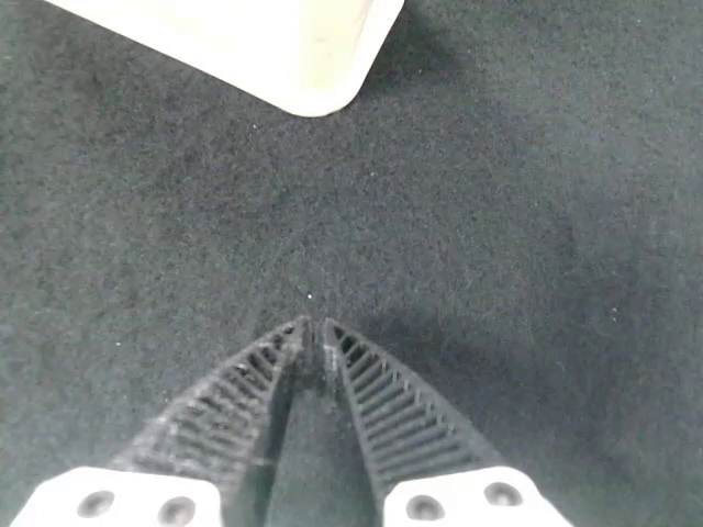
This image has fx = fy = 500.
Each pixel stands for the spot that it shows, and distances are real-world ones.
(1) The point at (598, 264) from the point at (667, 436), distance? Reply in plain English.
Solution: They're about 2.1 inches apart.
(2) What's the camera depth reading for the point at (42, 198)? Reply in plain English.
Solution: I'd estimate 5.7 inches.
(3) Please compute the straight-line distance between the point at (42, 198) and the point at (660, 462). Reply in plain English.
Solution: My estimate is 7.7 inches.
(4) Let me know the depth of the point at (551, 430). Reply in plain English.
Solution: Looks like 5.7 inches.
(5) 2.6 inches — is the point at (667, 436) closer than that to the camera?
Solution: No.
